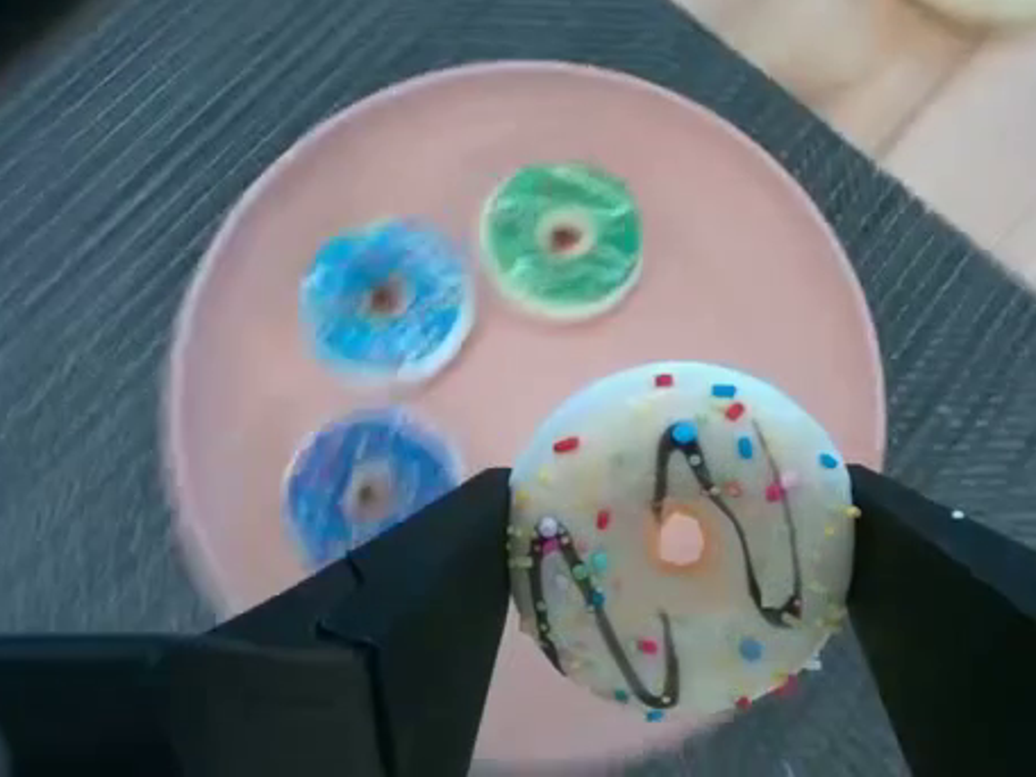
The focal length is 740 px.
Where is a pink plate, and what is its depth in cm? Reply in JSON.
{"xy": [746, 301], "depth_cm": 23.3}
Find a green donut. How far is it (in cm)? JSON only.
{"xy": [557, 223], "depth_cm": 21.7}
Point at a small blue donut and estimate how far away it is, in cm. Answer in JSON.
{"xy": [387, 307], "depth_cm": 20.7}
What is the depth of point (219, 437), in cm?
19.9
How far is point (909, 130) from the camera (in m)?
0.263
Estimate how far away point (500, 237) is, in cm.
21.4
